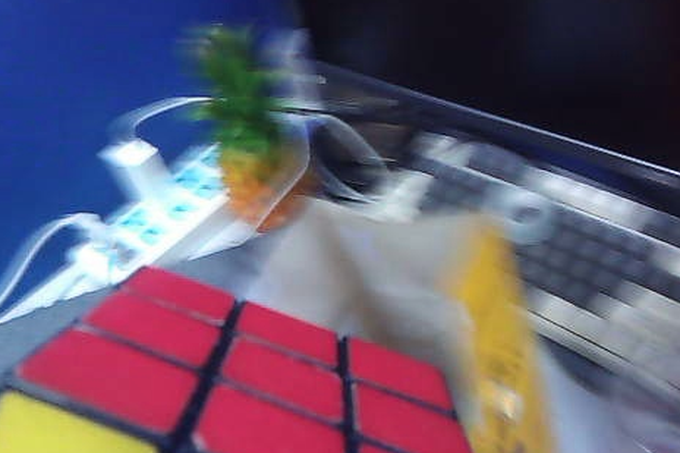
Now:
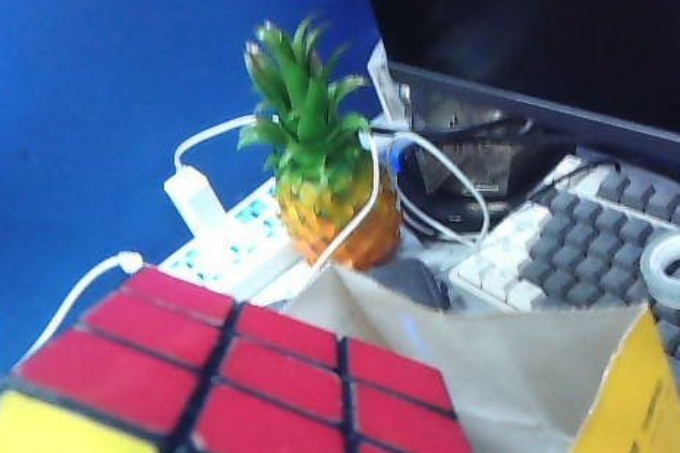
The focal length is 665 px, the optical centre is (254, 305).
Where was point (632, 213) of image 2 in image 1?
[492, 178]
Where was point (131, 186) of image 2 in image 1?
[89, 154]
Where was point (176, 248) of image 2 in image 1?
[127, 209]
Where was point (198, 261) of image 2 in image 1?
[147, 220]
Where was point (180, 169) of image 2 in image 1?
[133, 141]
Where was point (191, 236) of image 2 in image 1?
[140, 198]
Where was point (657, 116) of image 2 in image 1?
[508, 108]
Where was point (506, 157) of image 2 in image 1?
[401, 134]
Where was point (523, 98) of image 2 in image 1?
[419, 92]
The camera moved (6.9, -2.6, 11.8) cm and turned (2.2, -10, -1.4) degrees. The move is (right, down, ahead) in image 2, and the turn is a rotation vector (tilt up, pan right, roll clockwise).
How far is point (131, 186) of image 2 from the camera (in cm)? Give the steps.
In image 1: (89, 154)
Lens distortion: small
Corrected for the turn = (89, 154) rotated by (-2.2, 10, 1.4) degrees = (212, 182)
Shift in x = 212 - 131 = 81 px
Pixels from centre = 212 - 254 = -42 px
Depth = (focal length × move right - pixels from centre × move ahead) / shift = (665 × 6.9 - (-42) × 11.8) / 81 = (4588.5 - (-495.6)) / 81 = 5084.1 / 81 = 62.8 cm
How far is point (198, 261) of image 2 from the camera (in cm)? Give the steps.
In image 1: (147, 220)
Lens distortion: small
Corrected for the turn = (147, 220) rotated by (-2.2, 10, 1.4) degrees = (266, 246)
Shift in x = 266 - 198 = 68 px
Pixels from centre = 266 - 254 = 12 px
Depth = (focal length × move right - pixels from centre × move ahead) / shift = (665 × 6.9 - 12 × 11.8) / 68 = (4588.5 - 141.6) / 68 = 4446.9 / 68 = 65.4 cm
